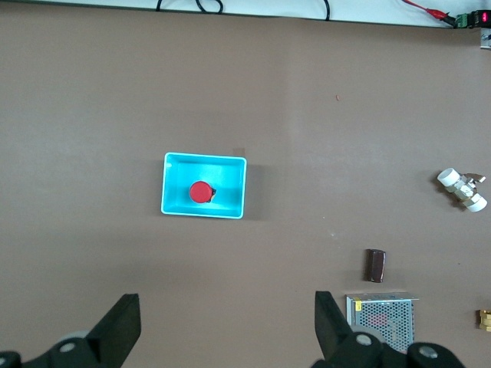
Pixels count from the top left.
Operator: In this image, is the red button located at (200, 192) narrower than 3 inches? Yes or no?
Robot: yes
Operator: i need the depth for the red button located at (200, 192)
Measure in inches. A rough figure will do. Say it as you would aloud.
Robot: nineteen inches
